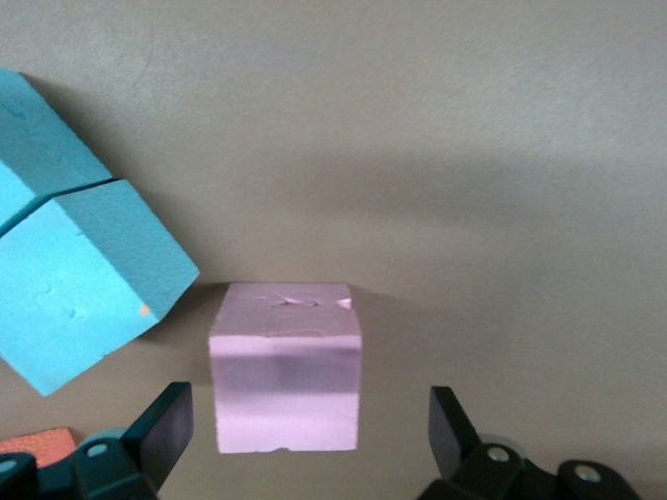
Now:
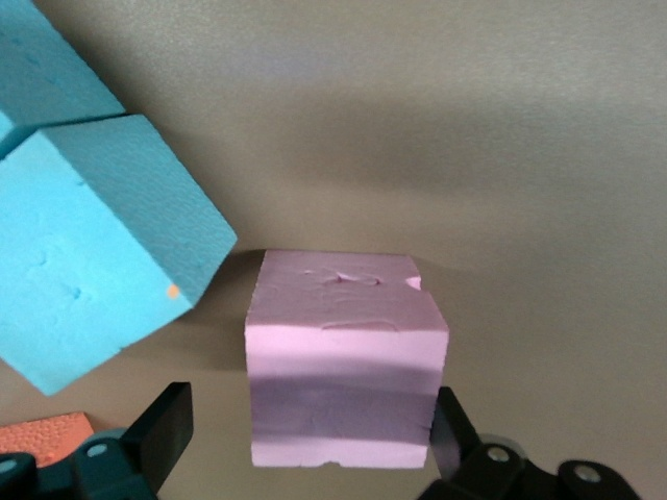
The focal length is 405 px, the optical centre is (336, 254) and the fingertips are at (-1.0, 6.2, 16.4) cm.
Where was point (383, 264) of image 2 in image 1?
[322, 290]
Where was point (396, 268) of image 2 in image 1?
[332, 293]
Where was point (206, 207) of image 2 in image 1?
[174, 249]
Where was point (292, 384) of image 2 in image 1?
[247, 383]
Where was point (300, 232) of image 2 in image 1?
[255, 267]
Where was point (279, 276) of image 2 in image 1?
[239, 301]
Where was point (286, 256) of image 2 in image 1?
[246, 287]
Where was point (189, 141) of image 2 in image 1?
[161, 198]
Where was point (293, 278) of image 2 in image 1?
[249, 303]
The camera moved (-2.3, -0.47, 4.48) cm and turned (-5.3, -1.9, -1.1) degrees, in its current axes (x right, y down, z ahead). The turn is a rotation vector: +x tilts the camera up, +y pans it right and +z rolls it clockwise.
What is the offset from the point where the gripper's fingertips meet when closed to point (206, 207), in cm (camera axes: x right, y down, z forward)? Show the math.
Match in image 1: (174, 249)
Lens distortion: small
With the camera's turn undone = (174, 249) rotated by (5.3, 1.9, 1.1) degrees = (189, 209)
Shift in x = 189 - 206 = -17 px
Pixels from centre = 189 - 336 = -147 px
Depth = (focal length * move right - pixels from centre * move ahead) / shift = (405 * (-2.3) - (-147) * 4.48) / (-17) = (-931.5 - (-658.56)) / (-17) = -272.94 / (-17) = 16.1 cm
Right of the camera = (x - centre x) * depth / focal length = (206 - 336) * 16.1 / 405 = -5.2 cm
Down from the camera = (y - centre y) * depth / focal length = (207 - 254) * 16.1 / 405 = -1.9 cm
Offset = (right, down, depth) - fingertips = (-5.2, -1.9, 16.1) - (-1.0, 6.2, 16.4) = (-4.2, -8.1, -0.3) cm
Between the fingers? no
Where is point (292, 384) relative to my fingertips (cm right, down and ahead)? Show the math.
Match in image 1: (247, 383)
Lens distortion: small
With the camera's turn undone = (247, 383) rotated by (5.3, 1.9, 1.1) degrees = (261, 341)
Shift in y = 341 - 384 = -43 px
Pixels from centre = 341 - 254 = 87 px
Depth = (focal length * move down - pixels from centre * move ahead) / shift = (405 * (-0.47) - 87 * 4.48) / (-43) = (-190.35 - 389.76) / (-43) = -580.11 / (-43) = 13.5 cm
Right of the camera = (x - centre x) * depth / focal length = (292 - 336) * 13.5 / 405 = -1.5 cm
Down from the camera = (y - centre y) * depth / focal length = (384 - 254) * 13.5 / 405 = 4.3 cm
Offset = (right, down, depth) - fingertips = (-1.5, 4.3, 13.5) - (-1.0, 6.2, 16.4) = (-0.5, -1.9, -2.9) cm
Between the fingers? no
